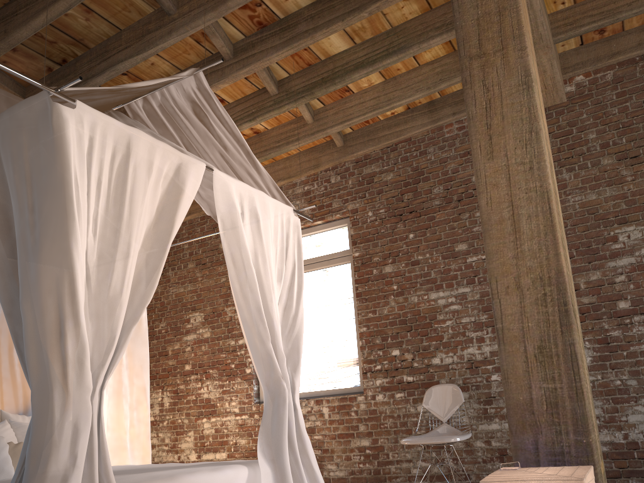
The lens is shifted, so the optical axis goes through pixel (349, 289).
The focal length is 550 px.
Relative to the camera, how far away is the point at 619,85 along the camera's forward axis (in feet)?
15.1

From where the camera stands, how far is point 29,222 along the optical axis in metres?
2.20

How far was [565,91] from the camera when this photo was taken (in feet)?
15.8

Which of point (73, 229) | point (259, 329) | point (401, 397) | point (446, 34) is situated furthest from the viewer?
point (401, 397)

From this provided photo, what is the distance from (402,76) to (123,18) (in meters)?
2.26

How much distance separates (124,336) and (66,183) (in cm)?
66

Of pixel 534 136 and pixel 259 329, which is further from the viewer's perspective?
pixel 259 329

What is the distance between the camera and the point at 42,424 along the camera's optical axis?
2.03 meters

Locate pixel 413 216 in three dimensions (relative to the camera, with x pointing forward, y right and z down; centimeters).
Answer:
(530, 61, -70)

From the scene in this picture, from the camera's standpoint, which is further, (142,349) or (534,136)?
(142,349)

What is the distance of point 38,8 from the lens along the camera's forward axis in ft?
11.1

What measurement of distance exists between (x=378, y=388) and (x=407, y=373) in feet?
1.05

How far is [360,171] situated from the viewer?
5653 millimetres

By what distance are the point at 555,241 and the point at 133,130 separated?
6.25 ft

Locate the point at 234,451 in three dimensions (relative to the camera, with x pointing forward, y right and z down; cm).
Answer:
(586, -121, 171)

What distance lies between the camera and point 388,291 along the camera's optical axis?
5.30 meters

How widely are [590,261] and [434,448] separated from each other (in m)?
2.05

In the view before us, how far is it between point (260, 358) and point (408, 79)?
290 centimetres

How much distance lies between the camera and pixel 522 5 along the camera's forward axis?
94.3 inches

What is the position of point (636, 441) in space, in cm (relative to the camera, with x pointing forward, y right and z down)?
(416, 215, 114)

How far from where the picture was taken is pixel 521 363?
2.09 m

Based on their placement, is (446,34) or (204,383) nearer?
(446,34)

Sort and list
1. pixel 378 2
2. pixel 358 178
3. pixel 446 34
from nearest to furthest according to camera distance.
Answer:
pixel 378 2 < pixel 446 34 < pixel 358 178
